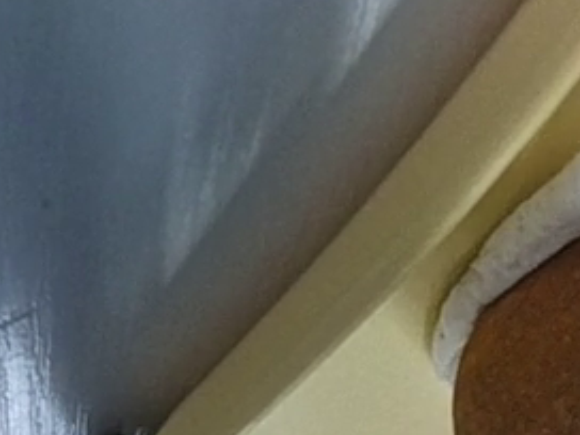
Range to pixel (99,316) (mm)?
I'd say 80 mm.
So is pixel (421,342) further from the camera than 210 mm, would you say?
No.
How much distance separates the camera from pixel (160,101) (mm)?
Around 63 mm.
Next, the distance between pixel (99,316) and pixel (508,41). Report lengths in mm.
Around 53 mm.
